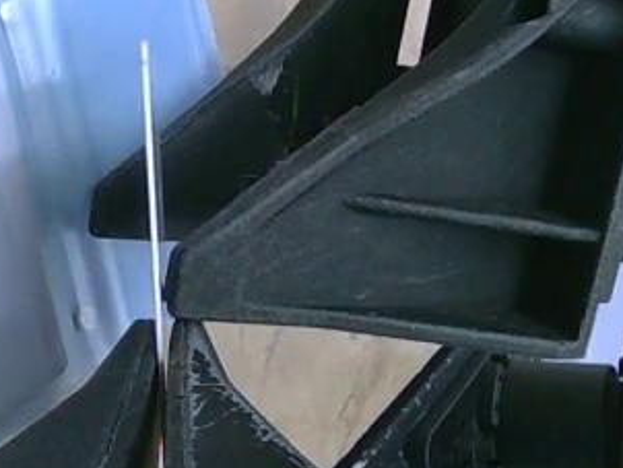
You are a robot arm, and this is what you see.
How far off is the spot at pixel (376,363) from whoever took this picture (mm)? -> 344 mm
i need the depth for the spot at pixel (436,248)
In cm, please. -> 15.6 cm
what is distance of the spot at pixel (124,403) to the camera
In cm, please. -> 9.9 cm
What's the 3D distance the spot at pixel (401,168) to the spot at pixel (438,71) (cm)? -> 1.8 cm
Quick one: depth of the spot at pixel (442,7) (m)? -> 0.211 m
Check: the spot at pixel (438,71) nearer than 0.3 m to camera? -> yes
